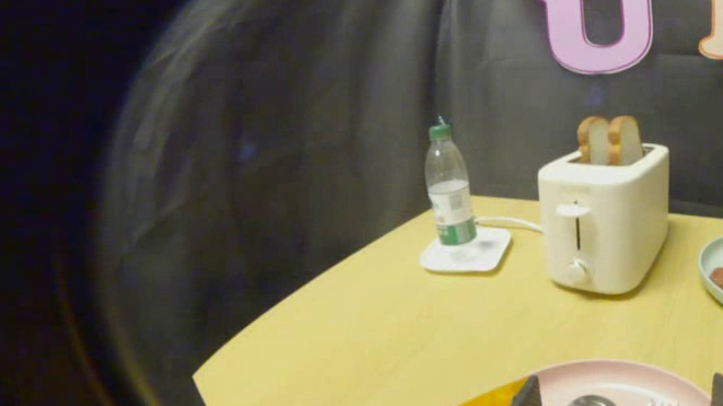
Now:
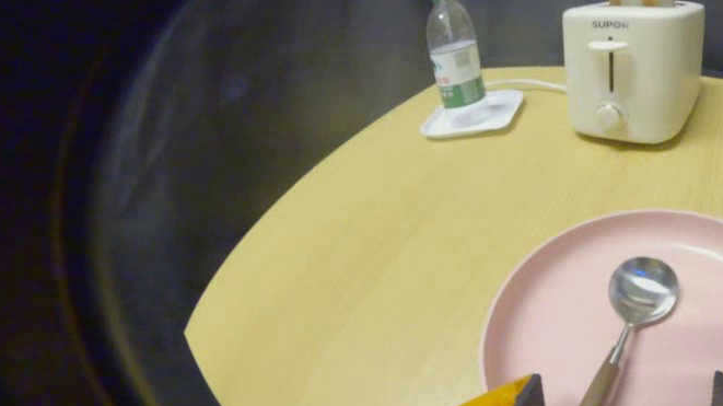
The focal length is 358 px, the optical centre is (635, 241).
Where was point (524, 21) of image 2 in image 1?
[516, 148]
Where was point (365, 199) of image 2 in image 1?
[371, 318]
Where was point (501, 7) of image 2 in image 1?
[496, 134]
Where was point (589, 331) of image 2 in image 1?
out of view
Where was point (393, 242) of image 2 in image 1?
[395, 362]
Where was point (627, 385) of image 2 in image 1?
out of view
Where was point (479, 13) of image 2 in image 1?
[476, 138]
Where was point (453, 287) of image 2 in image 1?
out of view
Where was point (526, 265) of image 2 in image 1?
hidden
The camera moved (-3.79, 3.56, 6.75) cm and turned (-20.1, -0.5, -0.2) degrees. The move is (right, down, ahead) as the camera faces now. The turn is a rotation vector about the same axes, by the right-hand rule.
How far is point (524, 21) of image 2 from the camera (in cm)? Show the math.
Match in image 1: (516, 148)
Lens distortion: too large to triangulate
Depth ≈ 60.9 cm
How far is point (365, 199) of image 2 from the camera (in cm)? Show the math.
Match in image 1: (371, 318)
Lens distortion: too large to triangulate
Depth ≈ 32.2 cm
